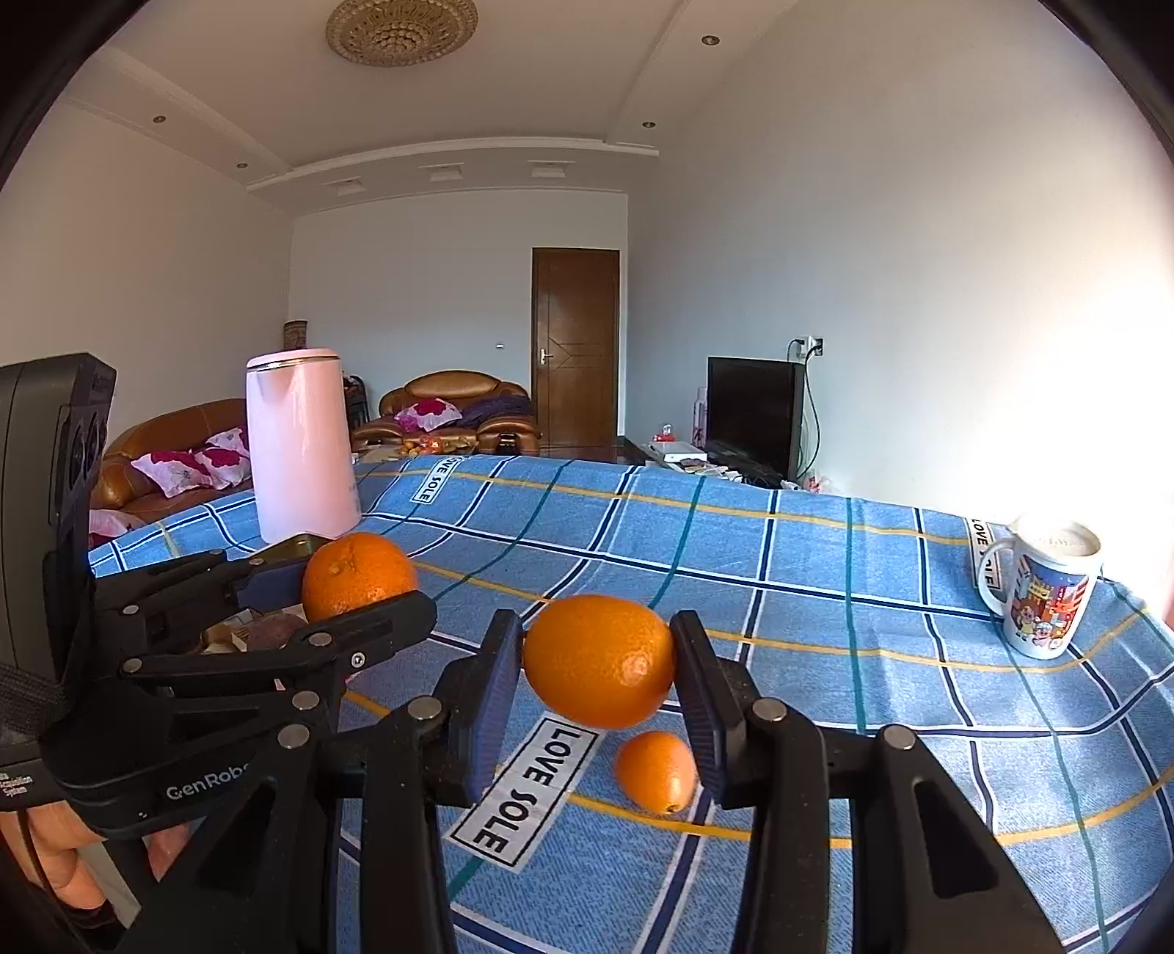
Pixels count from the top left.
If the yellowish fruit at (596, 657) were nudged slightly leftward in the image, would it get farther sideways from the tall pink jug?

no

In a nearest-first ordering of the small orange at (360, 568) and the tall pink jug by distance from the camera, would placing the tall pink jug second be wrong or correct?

correct

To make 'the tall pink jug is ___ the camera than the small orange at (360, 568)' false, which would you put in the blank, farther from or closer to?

closer to

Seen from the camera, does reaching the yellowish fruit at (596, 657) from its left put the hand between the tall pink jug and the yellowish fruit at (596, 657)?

yes

